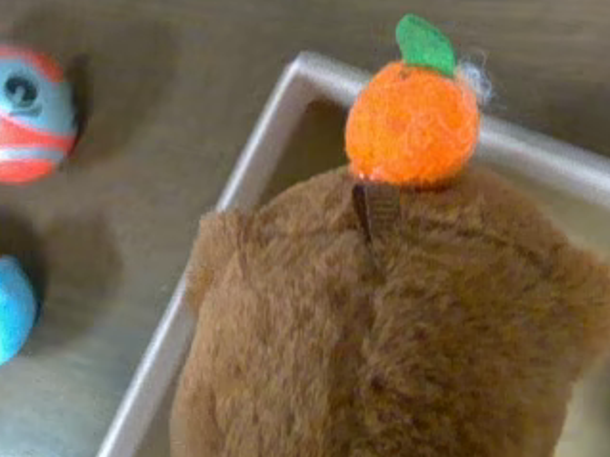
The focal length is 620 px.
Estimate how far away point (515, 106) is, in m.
0.232
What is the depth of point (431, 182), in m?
0.094
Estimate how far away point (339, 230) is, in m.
0.091
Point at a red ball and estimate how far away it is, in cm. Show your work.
Position in the image: (0, 94)
Edges: (3, 46), (3, 182)
Size in the image = 182 - 46 = 136 px
True size: about 5.8 cm
Depth = focal length * true size / size in the image = 620 * 5.8 / 136 = 26.4 cm
